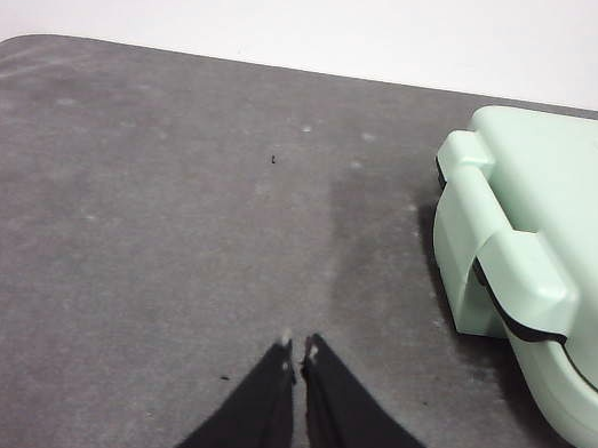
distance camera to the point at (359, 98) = 63.0 centimetres.
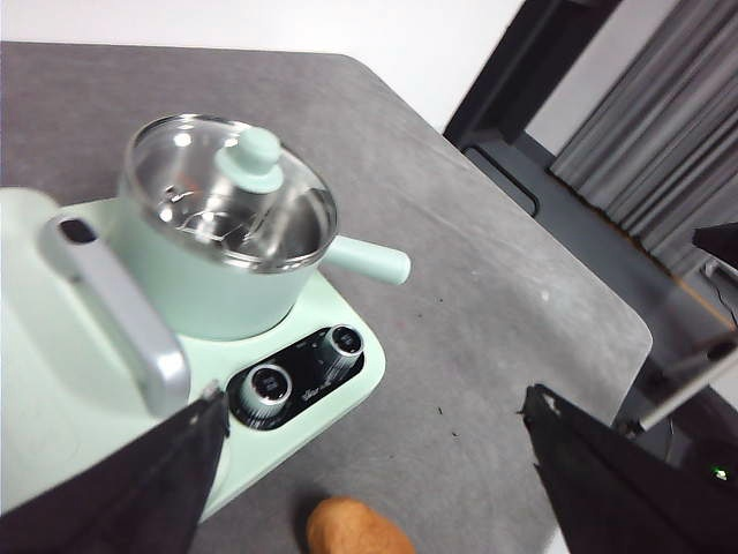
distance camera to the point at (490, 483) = 50.1 centimetres.
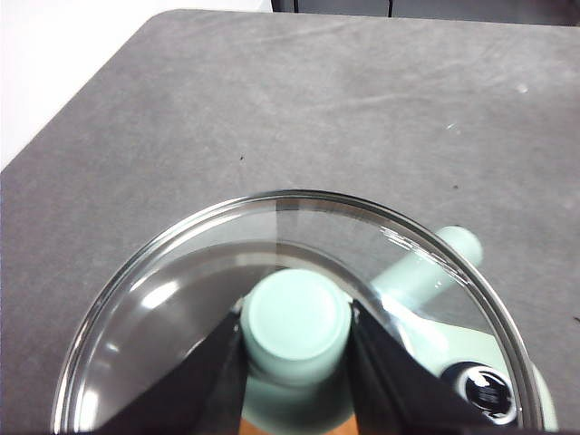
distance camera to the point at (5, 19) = 48.5 centimetres.
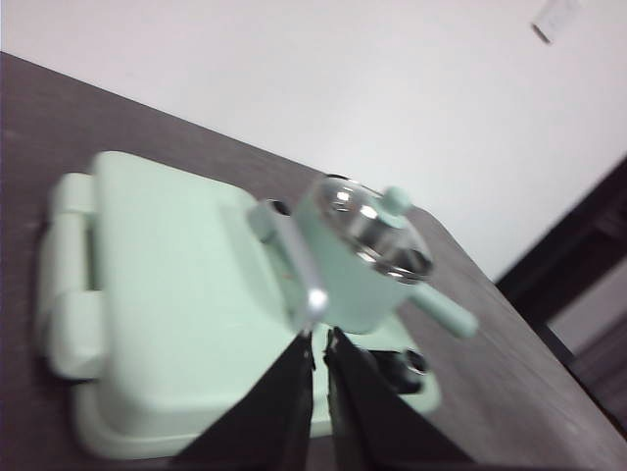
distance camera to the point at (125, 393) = 24.2 centimetres.
